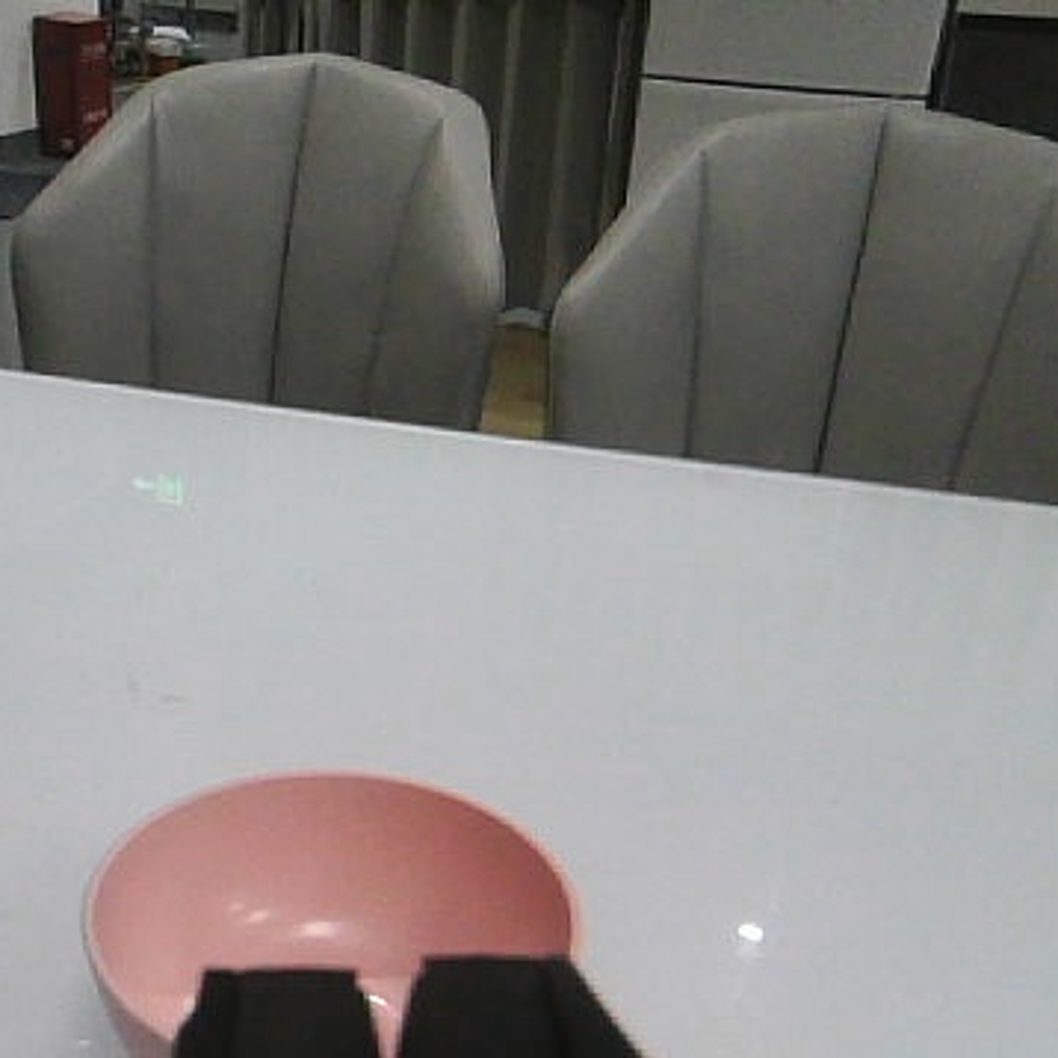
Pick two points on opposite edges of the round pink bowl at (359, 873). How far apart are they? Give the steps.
True size ≈ 13.4 cm
Edge pixels: (86, 933), (573, 902)
Size in the image = √((573 - 86)² + (933 - 902)²) = 488 px
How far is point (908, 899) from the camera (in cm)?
49.9
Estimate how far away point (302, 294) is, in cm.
133.2
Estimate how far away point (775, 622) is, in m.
0.693
